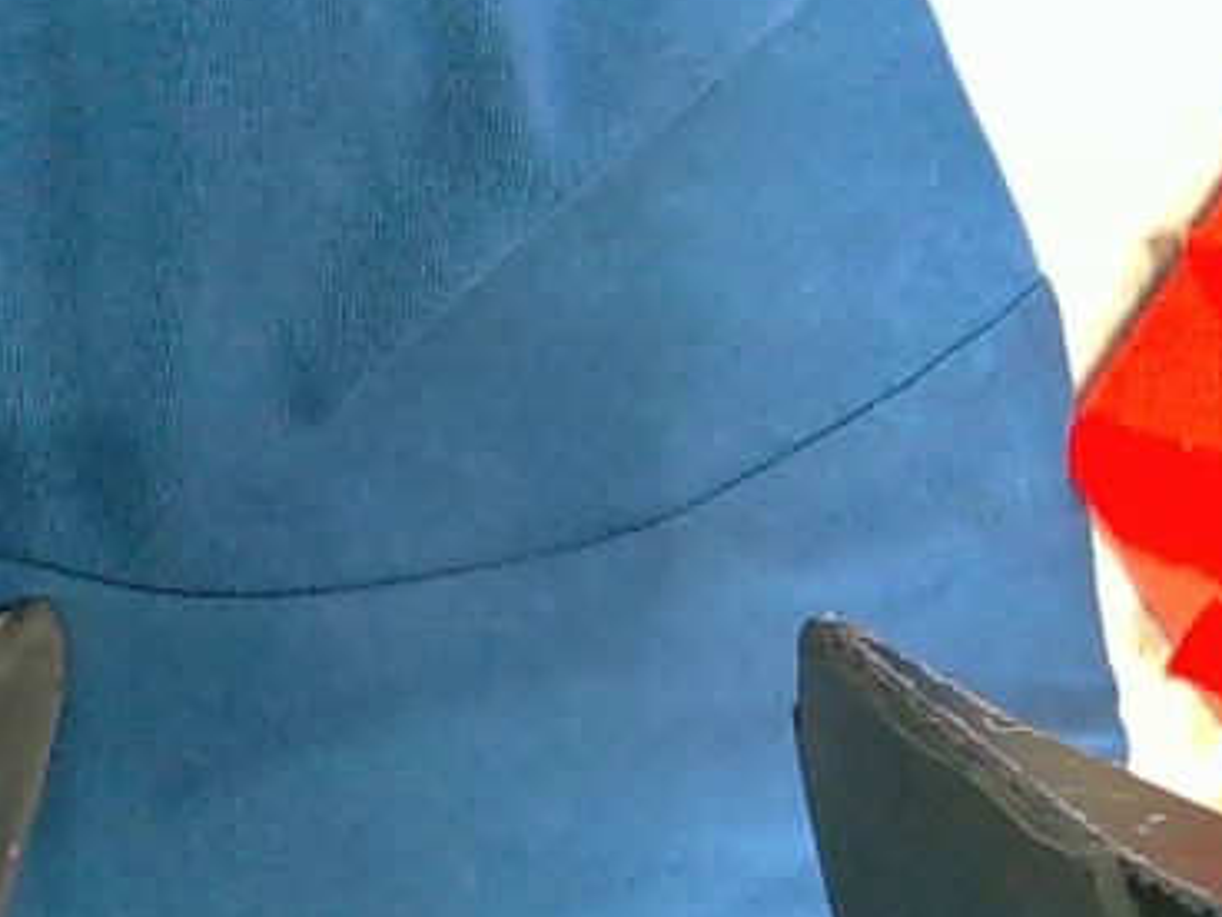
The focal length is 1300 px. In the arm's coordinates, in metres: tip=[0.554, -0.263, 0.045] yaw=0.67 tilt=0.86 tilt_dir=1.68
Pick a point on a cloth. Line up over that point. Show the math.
Cloth: at (403, 244)
Where the gripper would land: (339, 599)
Error right in the picture ~ 0.008 m
Error up in the picture ~ 0.045 m
Picture right, in the arm's axes = (cos(yaw), sin(yaw)) = (cos(0.67), sin(0.67)) = (0.784, 0.621)
Picture up, in the arm's axes = (-sin(yaw), cos(yaw)) = (-0.621, 0.784)
Move = error right * picture right + error up * picture up = 0.008 * (0.784, 0.621) + 0.045 * (-0.621, 0.784) = (-0.022, 0.040) m
Target = tip + move = (0.554, -0.263) + (-0.022, 0.040) = (0.532, -0.223) m
Distance to move = sqrt((-0.022)**2 + 0.040**2) = 0.046 m
Lined up to begin with (within 0.02 m)? 0.046 >= 0.02, so no
